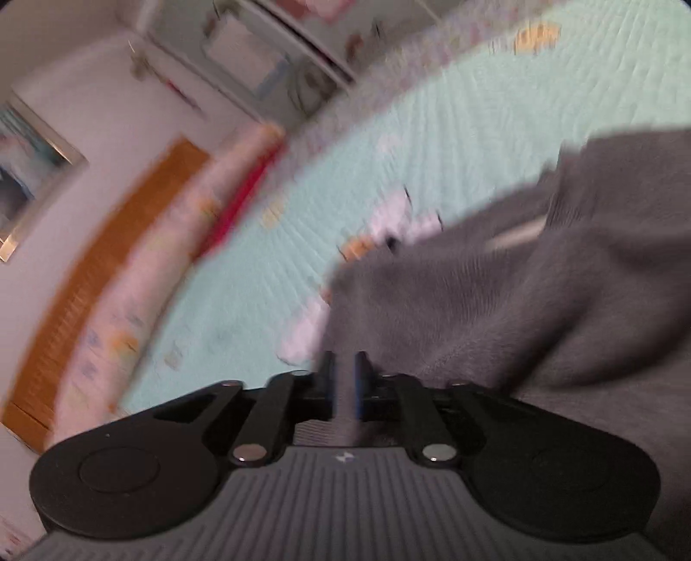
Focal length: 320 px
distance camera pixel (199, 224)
About 106.4 centimeters.
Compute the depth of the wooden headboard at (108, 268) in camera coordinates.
About 114.5 centimeters.
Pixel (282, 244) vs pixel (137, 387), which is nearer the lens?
Pixel (282, 244).
